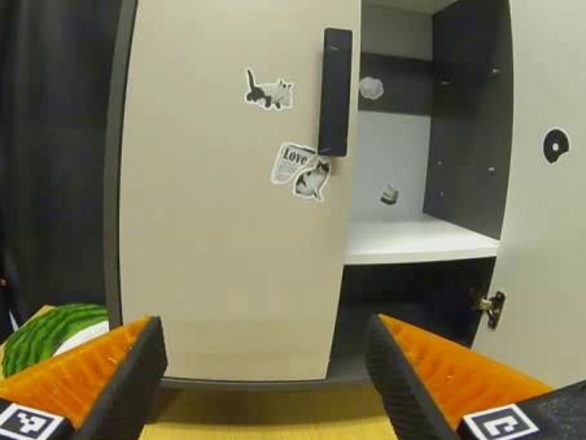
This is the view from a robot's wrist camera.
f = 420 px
- point (253, 162) depth value (centimetres): 42
- point (178, 360) depth (from camera) (centimetres): 48
- farther of point (231, 409) and point (397, 209): point (397, 209)
- depth of point (458, 234) (centimetres): 58
- Distance (point (253, 162), point (178, 360)) (centimetres): 29
- point (44, 90) vs point (359, 251) nearer: point (359, 251)
- Distance (point (458, 234), point (397, 209)) (centimetres): 21
